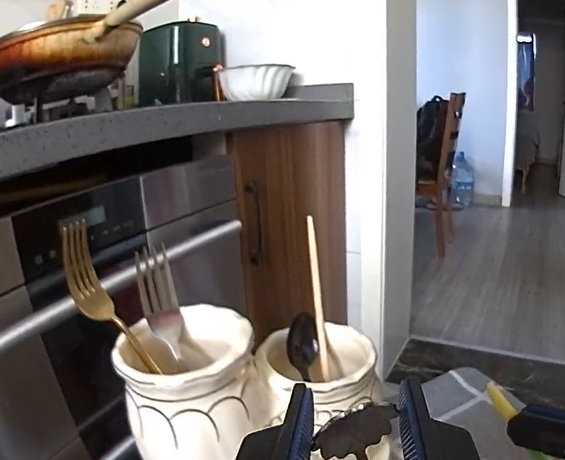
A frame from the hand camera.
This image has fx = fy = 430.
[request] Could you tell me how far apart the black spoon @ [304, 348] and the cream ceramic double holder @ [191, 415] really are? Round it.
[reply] Approximately 11cm.
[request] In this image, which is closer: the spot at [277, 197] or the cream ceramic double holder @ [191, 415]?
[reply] The cream ceramic double holder @ [191, 415].
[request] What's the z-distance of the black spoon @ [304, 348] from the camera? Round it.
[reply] Approximately 30cm.
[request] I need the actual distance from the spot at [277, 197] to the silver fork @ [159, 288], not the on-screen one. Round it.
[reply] Approximately 59cm.
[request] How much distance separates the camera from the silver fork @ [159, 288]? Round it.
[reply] Approximately 26cm.
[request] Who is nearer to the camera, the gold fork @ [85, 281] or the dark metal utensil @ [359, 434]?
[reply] The dark metal utensil.
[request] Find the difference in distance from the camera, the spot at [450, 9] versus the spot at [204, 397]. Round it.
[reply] Approximately 283cm.
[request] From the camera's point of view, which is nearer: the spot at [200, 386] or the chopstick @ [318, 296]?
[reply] The spot at [200, 386].
